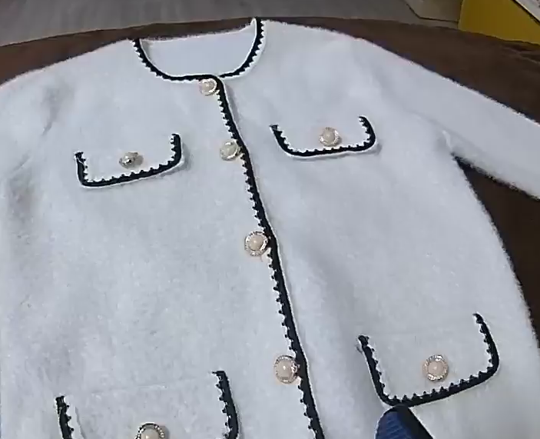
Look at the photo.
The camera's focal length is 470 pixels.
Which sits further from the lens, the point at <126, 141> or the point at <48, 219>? That would be the point at <126, 141>.
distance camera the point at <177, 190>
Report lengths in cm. Maybe 42.6 centimeters.
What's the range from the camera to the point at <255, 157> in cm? That's 45.9 centimeters.
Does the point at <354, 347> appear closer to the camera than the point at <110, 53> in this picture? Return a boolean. true
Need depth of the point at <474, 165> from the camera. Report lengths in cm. The depth is 51.1 centimeters.
